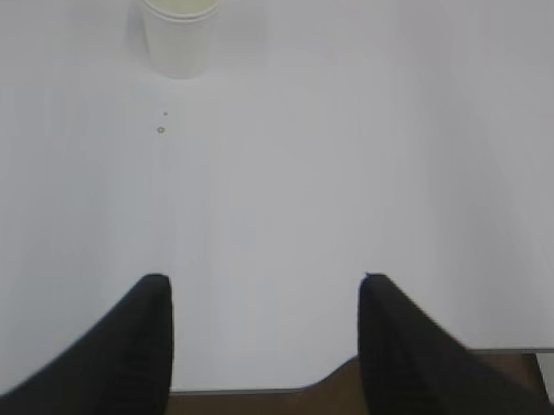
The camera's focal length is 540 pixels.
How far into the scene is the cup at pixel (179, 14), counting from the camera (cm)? 41.5 cm.
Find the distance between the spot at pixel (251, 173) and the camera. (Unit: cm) 45.9 cm.
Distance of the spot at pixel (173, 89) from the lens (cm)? 48.3 cm.
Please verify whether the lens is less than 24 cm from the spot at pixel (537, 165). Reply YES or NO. NO.
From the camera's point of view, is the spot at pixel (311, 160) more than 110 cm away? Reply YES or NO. NO.
